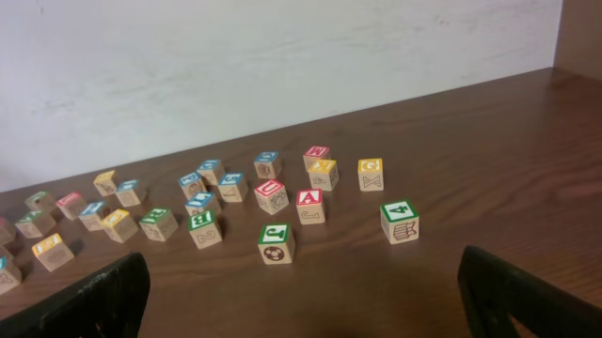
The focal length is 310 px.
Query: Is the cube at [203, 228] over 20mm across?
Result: yes
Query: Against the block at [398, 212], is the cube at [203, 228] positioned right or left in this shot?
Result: left
